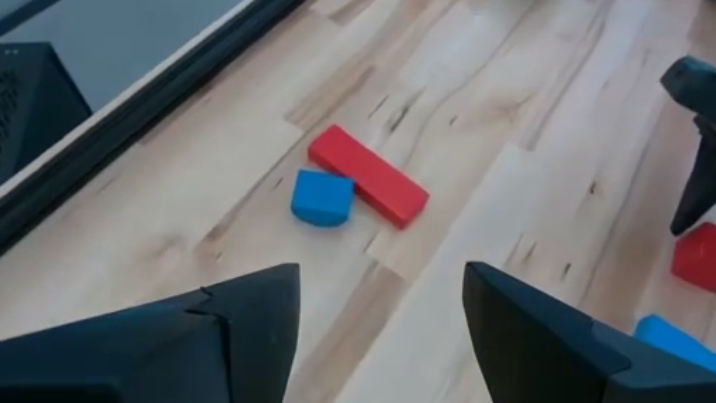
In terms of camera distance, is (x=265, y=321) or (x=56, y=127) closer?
(x=265, y=321)

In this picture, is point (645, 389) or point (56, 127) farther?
point (56, 127)

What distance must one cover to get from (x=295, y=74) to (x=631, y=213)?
285mm

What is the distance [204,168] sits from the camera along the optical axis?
334mm

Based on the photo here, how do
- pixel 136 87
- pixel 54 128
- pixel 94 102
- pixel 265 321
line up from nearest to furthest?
pixel 265 321 < pixel 136 87 < pixel 54 128 < pixel 94 102

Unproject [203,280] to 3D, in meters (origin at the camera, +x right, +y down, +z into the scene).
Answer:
(-0.100, 0.051, 0.293)

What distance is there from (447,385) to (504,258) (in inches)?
3.78

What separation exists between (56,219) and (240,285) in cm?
28.2

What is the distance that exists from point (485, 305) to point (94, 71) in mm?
1708

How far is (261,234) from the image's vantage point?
312 millimetres

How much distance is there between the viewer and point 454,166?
14.01 inches

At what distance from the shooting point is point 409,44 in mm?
419

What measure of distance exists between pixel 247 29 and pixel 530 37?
0.861ft

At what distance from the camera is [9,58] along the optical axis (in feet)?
2.367

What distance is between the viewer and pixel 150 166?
33.1cm

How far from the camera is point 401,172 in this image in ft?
1.143

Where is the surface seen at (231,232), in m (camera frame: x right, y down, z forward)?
(-0.087, 0.021, 0.311)

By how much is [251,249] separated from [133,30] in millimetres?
1599

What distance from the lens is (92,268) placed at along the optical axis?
289 mm

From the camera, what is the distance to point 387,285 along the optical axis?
303 millimetres

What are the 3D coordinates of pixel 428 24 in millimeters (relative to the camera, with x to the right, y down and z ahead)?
(66, -166, 435)

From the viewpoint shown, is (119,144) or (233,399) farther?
(119,144)

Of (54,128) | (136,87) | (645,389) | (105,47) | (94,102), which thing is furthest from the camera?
(105,47)
